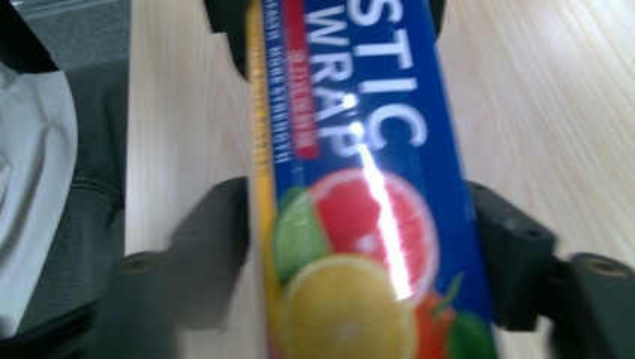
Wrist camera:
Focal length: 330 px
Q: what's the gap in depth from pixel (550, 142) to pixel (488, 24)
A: 0.040 m
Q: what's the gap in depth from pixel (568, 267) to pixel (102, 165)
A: 0.255 m
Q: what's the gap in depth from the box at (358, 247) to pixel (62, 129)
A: 0.243 m
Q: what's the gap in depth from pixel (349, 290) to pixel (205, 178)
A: 0.150 m
